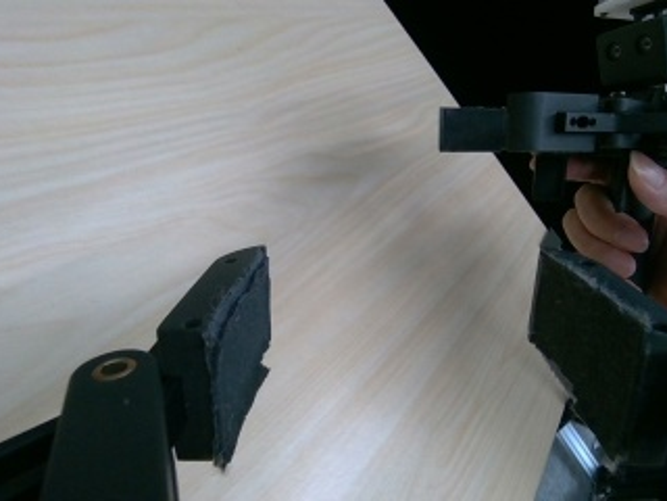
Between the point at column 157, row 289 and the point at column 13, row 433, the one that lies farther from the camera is the point at column 157, row 289.
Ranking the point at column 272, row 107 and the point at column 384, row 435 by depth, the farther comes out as the point at column 272, row 107.
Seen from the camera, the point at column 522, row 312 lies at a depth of 37 centimeters.
